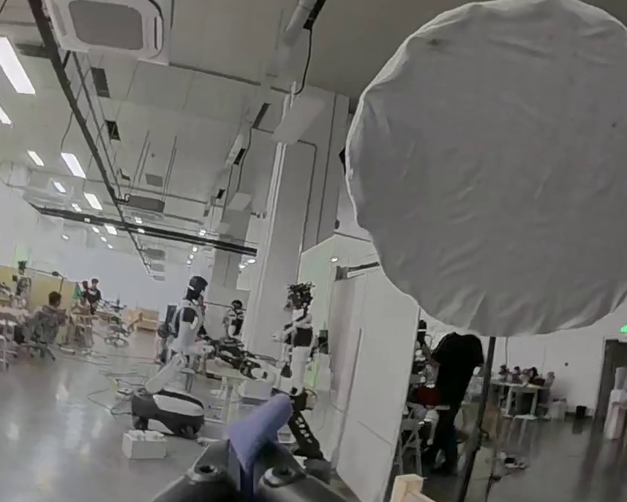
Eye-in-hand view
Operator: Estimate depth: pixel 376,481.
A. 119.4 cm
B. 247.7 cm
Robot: B. 247.7 cm
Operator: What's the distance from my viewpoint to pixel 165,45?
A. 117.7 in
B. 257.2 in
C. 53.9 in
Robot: A. 117.7 in
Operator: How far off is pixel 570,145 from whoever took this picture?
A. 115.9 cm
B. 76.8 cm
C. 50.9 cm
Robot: B. 76.8 cm
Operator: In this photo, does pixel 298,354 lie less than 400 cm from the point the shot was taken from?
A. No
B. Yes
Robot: B. Yes
